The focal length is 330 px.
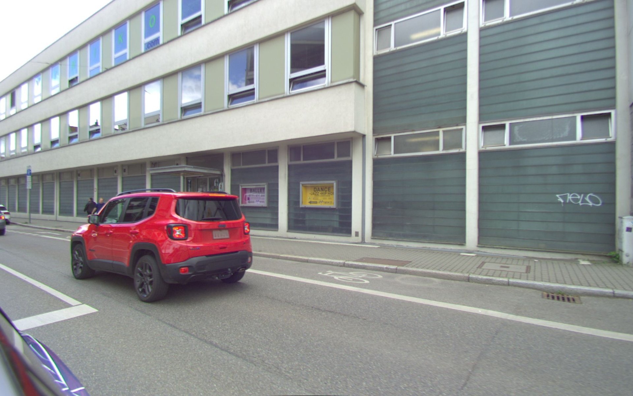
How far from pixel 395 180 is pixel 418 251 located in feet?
8.36

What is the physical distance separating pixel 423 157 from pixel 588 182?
405 centimetres

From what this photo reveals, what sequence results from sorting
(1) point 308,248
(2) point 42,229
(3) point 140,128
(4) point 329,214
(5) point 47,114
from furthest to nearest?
(5) point 47,114 → (2) point 42,229 → (3) point 140,128 → (4) point 329,214 → (1) point 308,248

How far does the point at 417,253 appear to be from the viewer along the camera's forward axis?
8.96 metres

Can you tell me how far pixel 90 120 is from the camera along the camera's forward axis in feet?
71.9

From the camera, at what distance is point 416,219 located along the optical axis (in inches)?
409

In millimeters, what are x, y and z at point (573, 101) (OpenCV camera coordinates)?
(6513, -2307, 8182)

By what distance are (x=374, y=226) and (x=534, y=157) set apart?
16.1ft

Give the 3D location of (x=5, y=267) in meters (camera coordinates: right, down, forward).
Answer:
(-7.12, 1.61, 7.66)

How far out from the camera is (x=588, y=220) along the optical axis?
8066 millimetres

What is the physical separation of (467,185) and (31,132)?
3452cm

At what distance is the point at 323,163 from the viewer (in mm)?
12297

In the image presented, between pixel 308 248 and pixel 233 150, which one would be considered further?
pixel 233 150

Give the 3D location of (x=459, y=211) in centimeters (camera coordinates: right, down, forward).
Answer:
(431, 41, 959)

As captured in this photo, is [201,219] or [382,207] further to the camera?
[382,207]

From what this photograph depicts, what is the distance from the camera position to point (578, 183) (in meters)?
8.18

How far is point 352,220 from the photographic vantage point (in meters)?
11.5

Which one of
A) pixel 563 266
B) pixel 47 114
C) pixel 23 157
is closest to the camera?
pixel 563 266

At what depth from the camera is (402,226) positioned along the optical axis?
35.0ft

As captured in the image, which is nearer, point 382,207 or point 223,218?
point 223,218

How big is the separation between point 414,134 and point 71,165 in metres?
23.6

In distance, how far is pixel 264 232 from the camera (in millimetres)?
5321

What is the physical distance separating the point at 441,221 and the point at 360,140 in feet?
12.2
